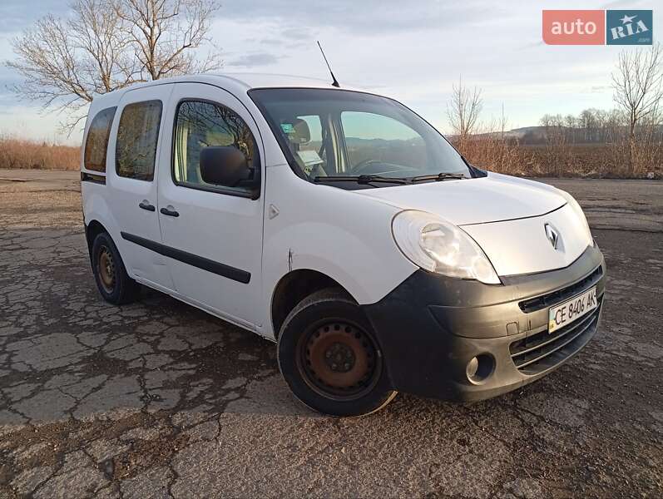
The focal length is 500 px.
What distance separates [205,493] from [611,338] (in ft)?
9.49

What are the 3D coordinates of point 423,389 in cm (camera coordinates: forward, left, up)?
(223, -41, -62)

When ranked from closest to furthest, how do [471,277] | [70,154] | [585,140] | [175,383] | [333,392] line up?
[471,277], [333,392], [175,383], [585,140], [70,154]

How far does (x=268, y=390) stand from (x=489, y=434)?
122cm

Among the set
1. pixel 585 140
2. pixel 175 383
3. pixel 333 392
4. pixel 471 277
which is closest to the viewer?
pixel 471 277

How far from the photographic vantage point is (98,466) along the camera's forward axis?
7.23 ft

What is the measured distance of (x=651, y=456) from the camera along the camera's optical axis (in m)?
2.18

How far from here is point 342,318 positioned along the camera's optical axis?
2.41m

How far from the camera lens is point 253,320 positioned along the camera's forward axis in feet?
9.75

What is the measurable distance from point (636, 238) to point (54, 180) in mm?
21386

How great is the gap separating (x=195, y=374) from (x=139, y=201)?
1.46m

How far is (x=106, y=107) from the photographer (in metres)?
4.55

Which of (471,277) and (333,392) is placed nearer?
(471,277)

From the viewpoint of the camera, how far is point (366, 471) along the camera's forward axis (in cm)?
213

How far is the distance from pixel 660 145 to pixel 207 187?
19358 mm

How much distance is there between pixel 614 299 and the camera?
433 centimetres

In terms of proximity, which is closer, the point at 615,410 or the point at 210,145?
the point at 615,410

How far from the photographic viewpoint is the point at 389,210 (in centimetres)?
229

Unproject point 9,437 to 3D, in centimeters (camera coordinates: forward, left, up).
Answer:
(246, 157, -92)

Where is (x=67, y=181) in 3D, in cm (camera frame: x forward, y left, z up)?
(2014, 1054, 271)

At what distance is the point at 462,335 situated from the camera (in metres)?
2.09

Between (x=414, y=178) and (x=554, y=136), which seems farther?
(x=554, y=136)

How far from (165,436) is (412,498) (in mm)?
1215
